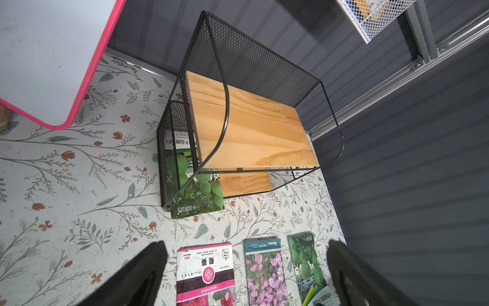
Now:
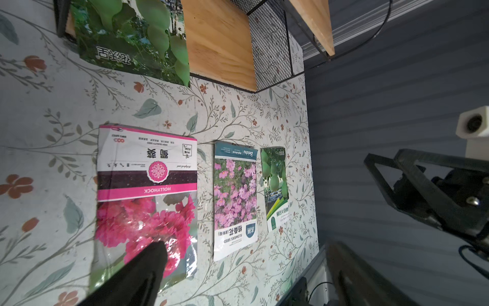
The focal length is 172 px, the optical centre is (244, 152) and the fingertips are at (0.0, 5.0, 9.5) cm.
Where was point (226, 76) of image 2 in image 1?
[247, 190]
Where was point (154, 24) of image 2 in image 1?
[203, 180]
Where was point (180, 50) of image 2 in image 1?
[217, 187]
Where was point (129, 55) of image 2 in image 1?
[191, 205]
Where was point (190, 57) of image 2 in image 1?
[223, 189]
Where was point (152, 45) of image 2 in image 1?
[202, 194]
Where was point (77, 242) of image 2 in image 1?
out of view
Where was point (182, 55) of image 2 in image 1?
[218, 190]
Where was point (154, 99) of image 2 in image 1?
[204, 223]
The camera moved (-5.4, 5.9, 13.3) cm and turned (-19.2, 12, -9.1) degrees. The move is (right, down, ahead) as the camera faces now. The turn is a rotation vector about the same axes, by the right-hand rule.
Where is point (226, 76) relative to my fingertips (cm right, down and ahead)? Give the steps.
Same point in image 1: (247, 190)
Lens distortion: small, but non-square pixels can throw off triangulation
Depth by eye ≈ 29.7 cm
Right of the camera ≈ -3.0 cm
Down from the camera ≈ -12.3 cm
Offset = (right, down, depth) − fingertips = (-3.0, -12.3, 29.7) − (0.0, 5.0, 9.5) = (-3.0, -17.3, 20.2) cm
Between the fingers? no
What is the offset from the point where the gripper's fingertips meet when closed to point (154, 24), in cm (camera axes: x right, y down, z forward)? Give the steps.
Same point in image 1: (203, 180)
Lens distortion: small, but non-square pixels can throw off triangulation
Depth by eye ≈ 20.2 cm
Right of the camera ≈ -10.6 cm
Down from the camera ≈ -14.2 cm
Offset = (right, down, depth) − fingertips = (-10.6, -14.2, 20.2) − (0.0, 5.0, 9.5) = (-10.6, -19.2, 10.7) cm
Between the fingers? no
